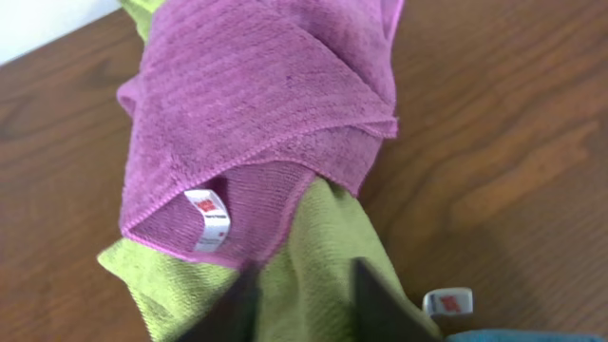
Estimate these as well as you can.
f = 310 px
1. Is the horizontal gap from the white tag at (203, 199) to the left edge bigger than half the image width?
no
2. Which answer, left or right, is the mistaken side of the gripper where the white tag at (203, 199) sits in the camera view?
right
